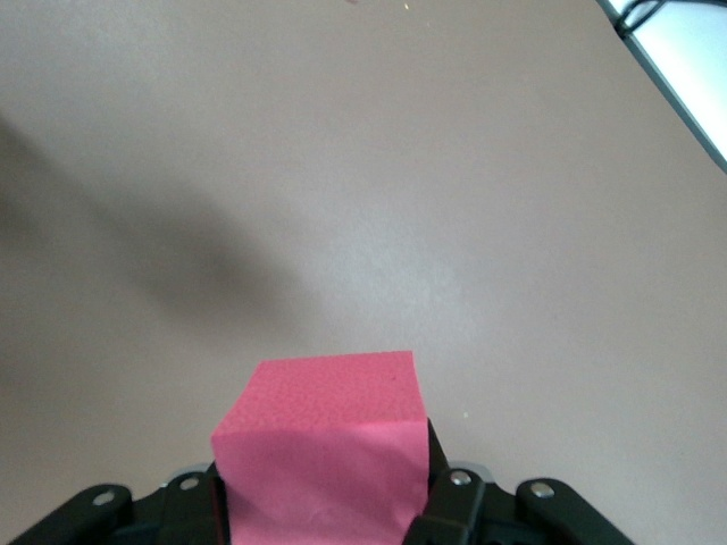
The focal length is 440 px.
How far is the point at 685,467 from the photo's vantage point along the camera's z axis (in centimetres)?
44.2

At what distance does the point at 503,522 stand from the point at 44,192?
373mm

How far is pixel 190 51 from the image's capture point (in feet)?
1.09

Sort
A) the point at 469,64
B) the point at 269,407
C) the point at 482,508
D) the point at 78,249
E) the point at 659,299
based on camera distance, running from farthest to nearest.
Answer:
the point at 659,299
the point at 469,64
the point at 78,249
the point at 269,407
the point at 482,508

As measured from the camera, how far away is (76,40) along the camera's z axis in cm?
31.9

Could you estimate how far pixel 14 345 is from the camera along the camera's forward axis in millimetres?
333

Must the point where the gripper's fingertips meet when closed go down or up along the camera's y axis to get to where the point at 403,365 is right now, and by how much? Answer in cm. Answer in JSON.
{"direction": "up", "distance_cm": 2.8}

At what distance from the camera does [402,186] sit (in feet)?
1.21

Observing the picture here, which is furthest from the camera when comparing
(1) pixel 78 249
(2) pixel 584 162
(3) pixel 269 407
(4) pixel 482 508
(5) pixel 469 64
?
(2) pixel 584 162

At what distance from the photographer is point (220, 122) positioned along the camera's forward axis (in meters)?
0.34

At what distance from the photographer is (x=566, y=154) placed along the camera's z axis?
387 mm

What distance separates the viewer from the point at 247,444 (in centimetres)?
11.2

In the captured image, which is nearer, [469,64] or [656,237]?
[469,64]

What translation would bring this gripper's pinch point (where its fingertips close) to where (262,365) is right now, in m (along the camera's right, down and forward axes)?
(-0.028, -0.026, 0.000)

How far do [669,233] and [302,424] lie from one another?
43.2 centimetres

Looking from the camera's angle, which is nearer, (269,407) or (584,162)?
(269,407)

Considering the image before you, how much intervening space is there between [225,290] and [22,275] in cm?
14.9

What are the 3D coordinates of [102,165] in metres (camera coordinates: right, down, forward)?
(-0.200, -0.083, 0.330)

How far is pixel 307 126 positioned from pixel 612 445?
0.41 meters

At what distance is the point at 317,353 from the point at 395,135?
7.61 inches

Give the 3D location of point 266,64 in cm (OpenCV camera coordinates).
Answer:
(-7.8, -16.4, 34.1)

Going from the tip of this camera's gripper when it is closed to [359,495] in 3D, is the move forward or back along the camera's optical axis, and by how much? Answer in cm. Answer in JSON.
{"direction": "back", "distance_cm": 5.2}

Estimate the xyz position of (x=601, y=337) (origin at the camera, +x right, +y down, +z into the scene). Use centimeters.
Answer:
(22.1, 6.0, 41.1)

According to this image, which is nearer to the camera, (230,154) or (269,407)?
(269,407)

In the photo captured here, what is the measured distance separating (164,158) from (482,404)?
34.0 centimetres

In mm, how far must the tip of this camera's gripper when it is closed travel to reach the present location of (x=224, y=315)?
220

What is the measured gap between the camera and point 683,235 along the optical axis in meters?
0.41
